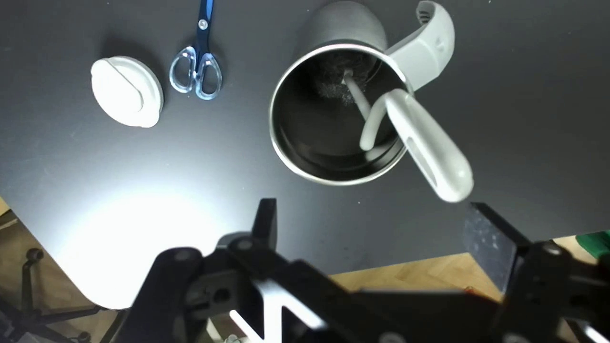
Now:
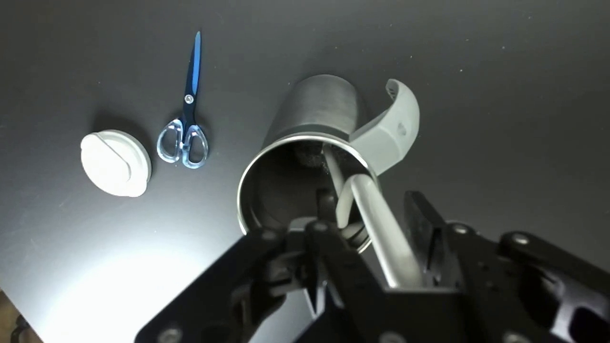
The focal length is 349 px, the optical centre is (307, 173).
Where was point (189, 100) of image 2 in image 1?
[203, 25]
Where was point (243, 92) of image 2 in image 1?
[259, 19]
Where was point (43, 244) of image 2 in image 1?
[56, 173]
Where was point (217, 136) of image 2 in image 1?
[231, 67]
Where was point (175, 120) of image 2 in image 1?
[188, 47]
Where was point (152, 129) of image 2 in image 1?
[164, 57]
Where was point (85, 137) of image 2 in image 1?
[95, 62]
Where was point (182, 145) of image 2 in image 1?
[195, 74]
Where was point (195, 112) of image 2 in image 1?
[209, 39]
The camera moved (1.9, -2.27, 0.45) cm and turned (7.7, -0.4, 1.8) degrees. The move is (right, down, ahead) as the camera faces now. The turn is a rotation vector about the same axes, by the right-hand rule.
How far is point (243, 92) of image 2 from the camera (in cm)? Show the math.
Match in image 1: (259, 19)
Lens distortion: small
Without the rotation = (259, 19) rotated by (-7.7, 0.4, -1.8) degrees = (260, 74)
Disparity in y = 74 - 92 = -18 px
Pixels from centre = 74 - 173 = -99 px
Depth = (focal length * move down - pixels from centre * move ahead) / disparity = (349 * (-2.27) - (-99) * 0.45) / (-18) = (-792.23 - (-44.55)) / (-18) = -747.68 / (-18) = 41.5 cm
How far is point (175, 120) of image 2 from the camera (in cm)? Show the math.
Match in image 1: (188, 47)
Lens distortion: small
Without the rotation = (188, 47) rotated by (-7.7, 0.4, -1.8) degrees = (192, 102)
Disparity in y = 102 - 120 = -18 px
Pixels from centre = 102 - 173 = -71 px
Depth = (focal length * move down - pixels from centre * move ahead) / disparity = (349 * (-2.27) - (-71) * 0.45) / (-18) = (-792.23 - (-31.95)) / (-18) = -760.28 / (-18) = 42.2 cm
